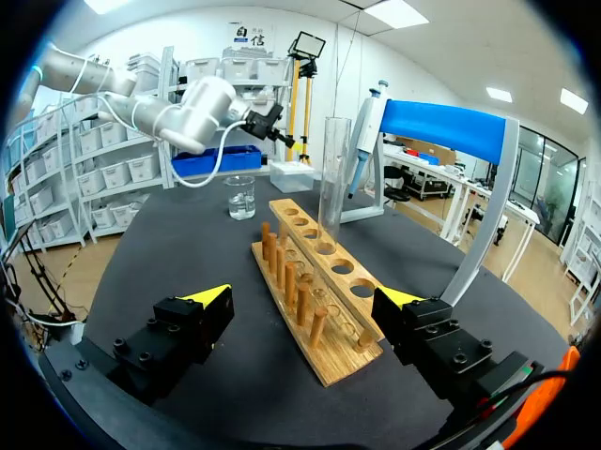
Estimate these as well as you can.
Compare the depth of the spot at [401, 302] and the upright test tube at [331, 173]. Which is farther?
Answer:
the upright test tube at [331, 173]
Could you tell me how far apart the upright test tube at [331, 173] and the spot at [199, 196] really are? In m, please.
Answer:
roughly 0.500m
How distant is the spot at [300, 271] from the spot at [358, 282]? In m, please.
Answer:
roughly 0.122m
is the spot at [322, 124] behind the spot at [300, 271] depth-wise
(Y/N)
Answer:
Y
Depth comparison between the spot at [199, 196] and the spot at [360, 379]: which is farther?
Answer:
the spot at [199, 196]
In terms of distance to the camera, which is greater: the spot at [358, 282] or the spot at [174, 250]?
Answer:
the spot at [174, 250]
